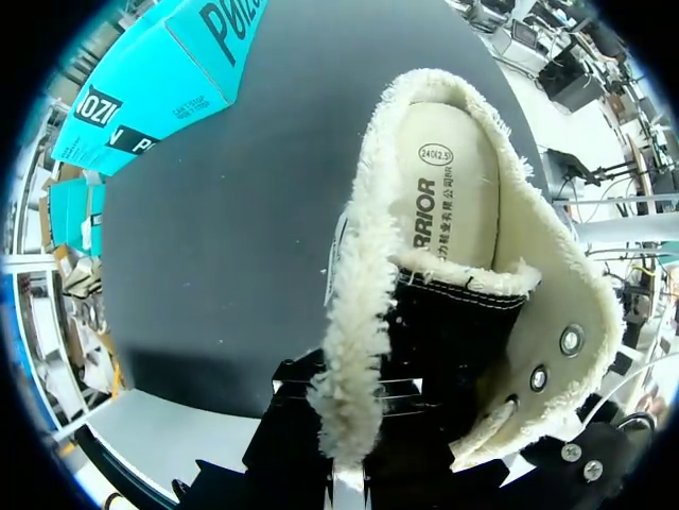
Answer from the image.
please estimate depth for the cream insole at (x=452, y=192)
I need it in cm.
10.0 centimetres
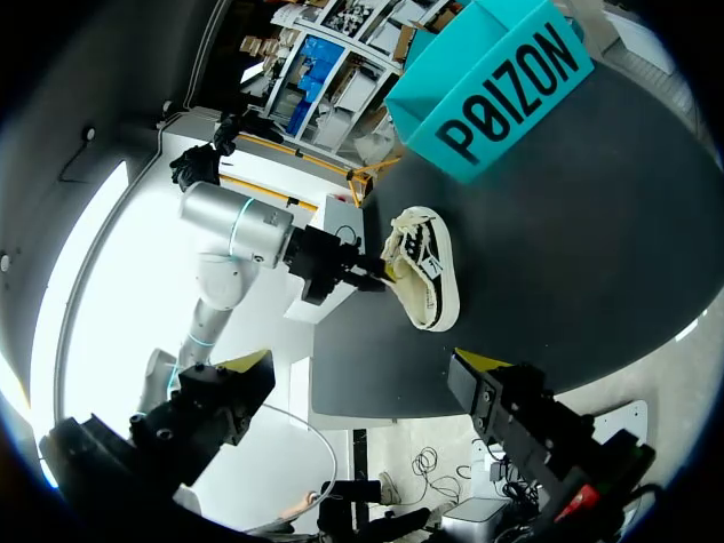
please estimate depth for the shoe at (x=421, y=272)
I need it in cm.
35.9 centimetres
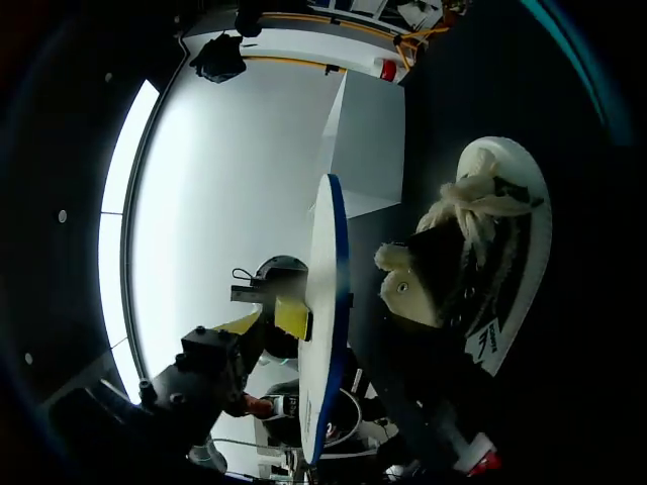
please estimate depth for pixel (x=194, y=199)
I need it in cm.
147.9 centimetres
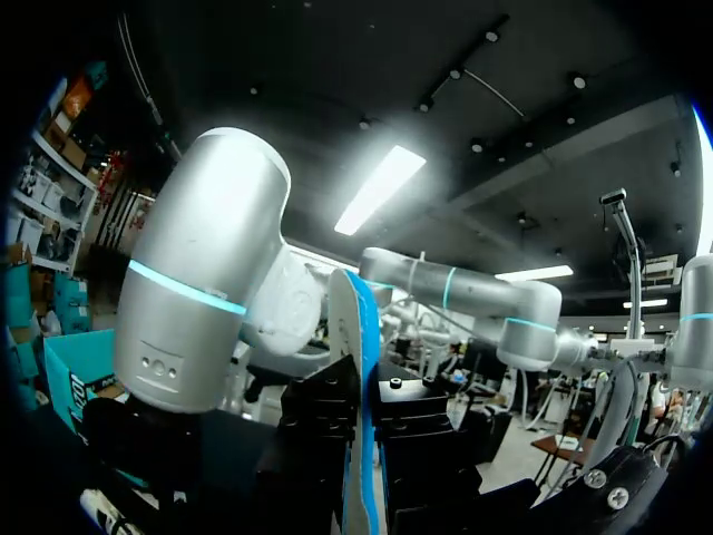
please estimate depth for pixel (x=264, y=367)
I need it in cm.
117.6 centimetres
